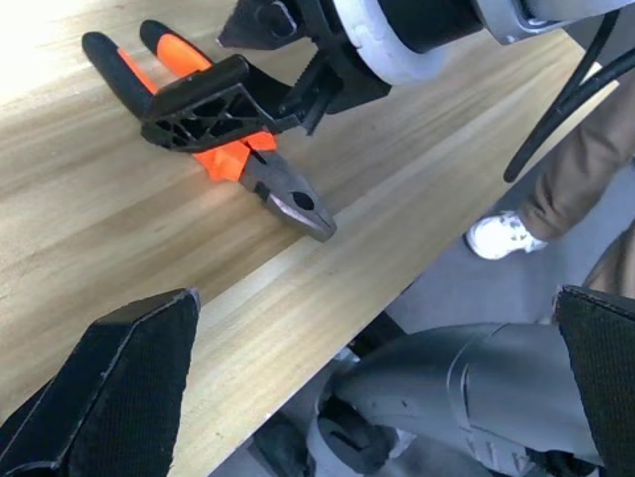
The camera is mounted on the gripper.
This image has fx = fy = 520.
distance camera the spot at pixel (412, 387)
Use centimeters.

Around 40.2 cm

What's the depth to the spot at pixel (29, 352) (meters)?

Around 0.190 m

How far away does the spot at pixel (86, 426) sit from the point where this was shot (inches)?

Around 2.4 in

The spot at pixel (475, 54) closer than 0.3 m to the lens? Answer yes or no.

No

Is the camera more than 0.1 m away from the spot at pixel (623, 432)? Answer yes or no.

No

